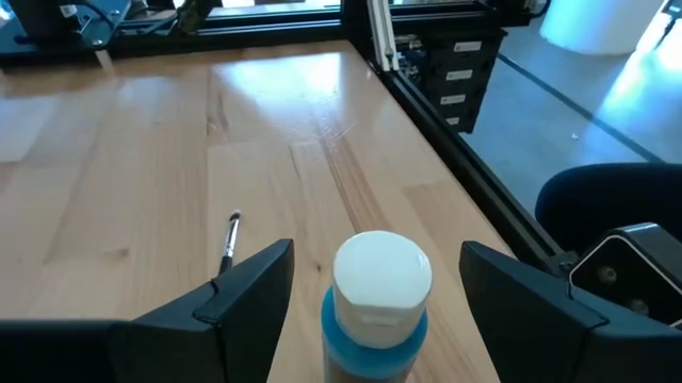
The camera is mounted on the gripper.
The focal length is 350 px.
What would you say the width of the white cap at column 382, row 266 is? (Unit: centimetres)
2.4 cm
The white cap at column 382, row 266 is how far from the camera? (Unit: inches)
3.6 in
